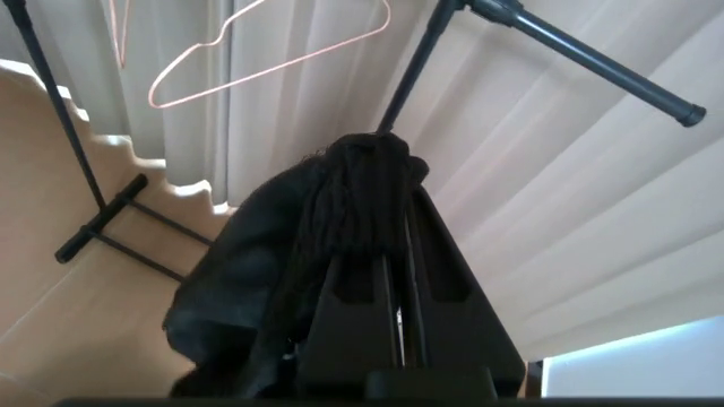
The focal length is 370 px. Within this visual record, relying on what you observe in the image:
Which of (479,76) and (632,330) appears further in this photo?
(632,330)

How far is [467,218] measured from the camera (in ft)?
3.391

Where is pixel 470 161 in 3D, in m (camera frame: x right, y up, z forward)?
(0.263, 0.104, 0.876)

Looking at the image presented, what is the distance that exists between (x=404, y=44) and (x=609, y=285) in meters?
0.859

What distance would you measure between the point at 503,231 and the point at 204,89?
3.045 ft

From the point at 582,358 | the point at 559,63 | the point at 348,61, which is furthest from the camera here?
the point at 582,358

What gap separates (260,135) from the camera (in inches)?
43.73

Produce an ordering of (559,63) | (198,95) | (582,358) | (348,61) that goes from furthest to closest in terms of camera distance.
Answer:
(582,358), (198,95), (348,61), (559,63)

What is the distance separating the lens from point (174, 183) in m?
1.447

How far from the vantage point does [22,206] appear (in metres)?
1.243

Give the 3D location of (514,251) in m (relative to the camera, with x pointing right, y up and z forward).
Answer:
(0.447, -0.136, 1.062)

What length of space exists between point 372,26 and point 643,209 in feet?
2.305

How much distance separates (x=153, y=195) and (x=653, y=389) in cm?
173.9

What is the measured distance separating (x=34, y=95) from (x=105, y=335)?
3.539 feet

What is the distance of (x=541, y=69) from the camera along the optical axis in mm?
661

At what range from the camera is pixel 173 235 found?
1.358 metres

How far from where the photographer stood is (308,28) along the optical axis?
781 millimetres

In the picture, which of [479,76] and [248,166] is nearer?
[479,76]

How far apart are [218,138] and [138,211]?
0.517 m

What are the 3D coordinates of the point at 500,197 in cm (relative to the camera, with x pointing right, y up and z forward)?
(35.6, 1.8, 92.9)

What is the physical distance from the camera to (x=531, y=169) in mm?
833

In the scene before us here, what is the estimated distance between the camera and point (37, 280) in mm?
1141
